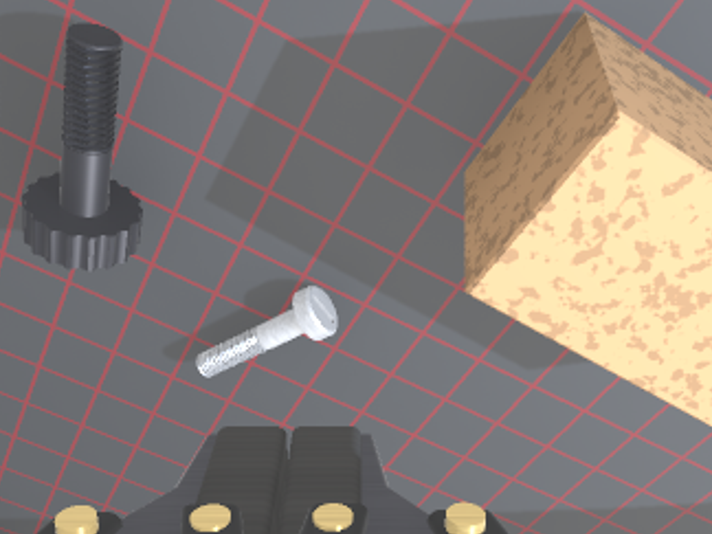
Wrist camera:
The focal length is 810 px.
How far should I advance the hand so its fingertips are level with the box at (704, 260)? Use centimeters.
approximately 4.7 cm
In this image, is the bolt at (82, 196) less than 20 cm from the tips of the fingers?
yes
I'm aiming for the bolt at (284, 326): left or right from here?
left
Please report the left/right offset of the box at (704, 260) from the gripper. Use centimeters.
right 7.6 cm
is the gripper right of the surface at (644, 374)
no
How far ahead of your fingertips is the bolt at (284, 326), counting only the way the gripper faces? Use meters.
approximately 0.113 m
